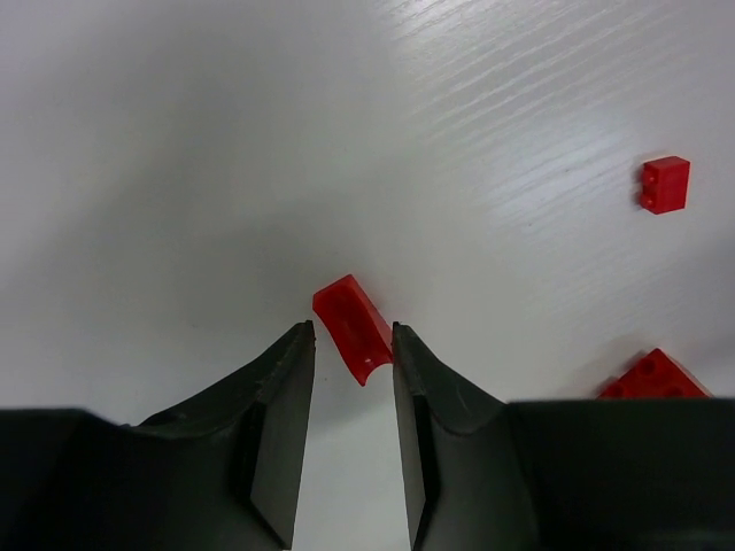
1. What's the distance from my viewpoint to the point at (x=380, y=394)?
0.182 m
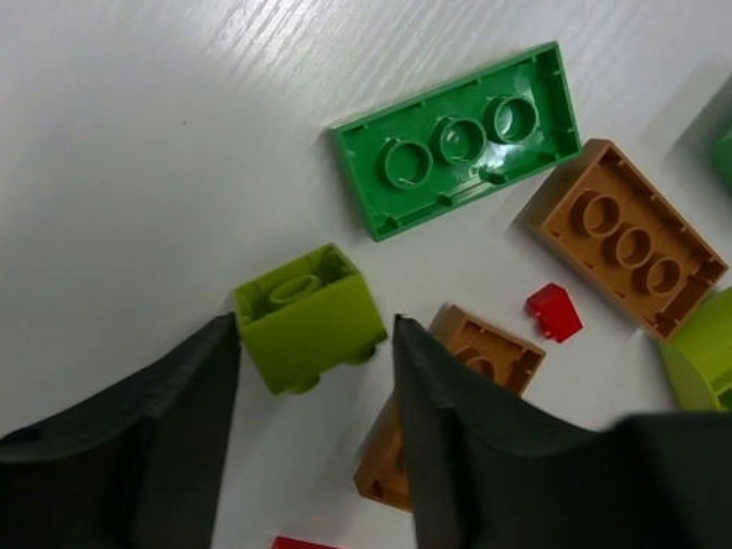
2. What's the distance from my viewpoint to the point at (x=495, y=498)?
0.056 m
